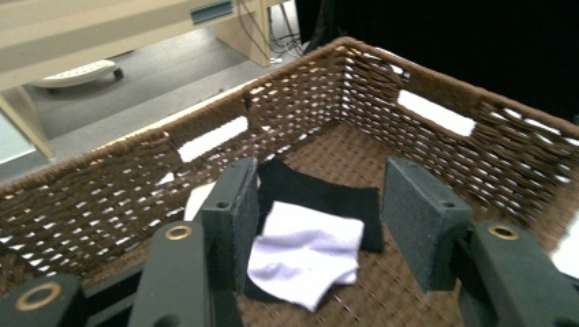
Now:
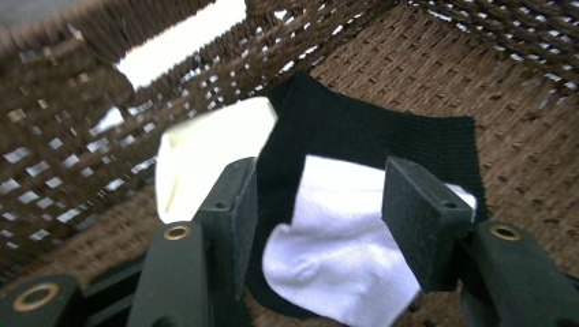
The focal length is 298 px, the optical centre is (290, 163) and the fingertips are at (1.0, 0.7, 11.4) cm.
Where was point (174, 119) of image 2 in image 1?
[200, 181]
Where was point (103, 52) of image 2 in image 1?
[175, 143]
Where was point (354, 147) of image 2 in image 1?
[303, 199]
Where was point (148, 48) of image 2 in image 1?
[194, 142]
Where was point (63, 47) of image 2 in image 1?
[159, 140]
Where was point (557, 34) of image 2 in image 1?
[421, 143]
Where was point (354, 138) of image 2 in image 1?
[303, 194]
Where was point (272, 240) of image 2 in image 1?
[252, 247]
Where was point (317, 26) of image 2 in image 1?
[289, 134]
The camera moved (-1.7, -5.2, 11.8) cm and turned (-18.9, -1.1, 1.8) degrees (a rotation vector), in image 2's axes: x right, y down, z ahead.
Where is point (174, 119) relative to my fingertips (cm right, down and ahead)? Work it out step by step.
Same point in image 1: (200, 181)
Lens distortion: small
Without the rotation = (200, 181) rotated by (18.9, 1.1, -1.8) degrees = (202, 84)
Disparity in y = 84 - 119 = -35 px
Pixels from centre = 84 - 163 = -79 px
Depth = (focal length * move down - pixels from centre * move ahead) / disparity = (298 * (-5.2) - (-79) * 11.8) / (-35) = (-1549.6 - (-932.2)) / (-35) = -617.4 / (-35) = 17.6 cm
Right of the camera = (x - centre x) * depth / focal length = (174 - 290) * 17.6 / 298 = -6.9 cm
Down from the camera = (y - centre y) * depth / focal length = (119 - 163) * 17.6 / 298 = -2.6 cm
Offset = (right, down, depth) - fingertips = (-6.9, -2.6, 17.6) - (1.0, 0.7, 11.4) = (-7.9, -3.3, 6.2) cm
Between the fingers? no
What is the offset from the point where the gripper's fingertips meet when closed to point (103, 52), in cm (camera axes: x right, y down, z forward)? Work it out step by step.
Same point in image 1: (175, 143)
Lens distortion: small
Without the rotation = (175, 143) rotated by (18.9, 1.1, -1.8) degrees = (171, 43)
Disparity in x = 171 - 103 = 68 px
Pixels from centre = 171 - 290 = -119 px
Depth = (focal length * move right - pixels from centre * move ahead) / disparity = (298 * (-1.7) - (-119) * 11.8) / 68 = (-506.6 - (-1404.2)) / 68 = 897.6 / 68 = 13.2 cm
Right of the camera = (x - centre x) * depth / focal length = (103 - 290) * 13.2 / 298 = -8.3 cm
Down from the camera = (y - centre y) * depth / focal length = (52 - 163) * 13.2 / 298 = -4.9 cm
Offset = (right, down, depth) - fingertips = (-8.3, -4.9, 13.2) - (1.0, 0.7, 11.4) = (-9.3, -5.6, 1.8) cm
Between the fingers? no
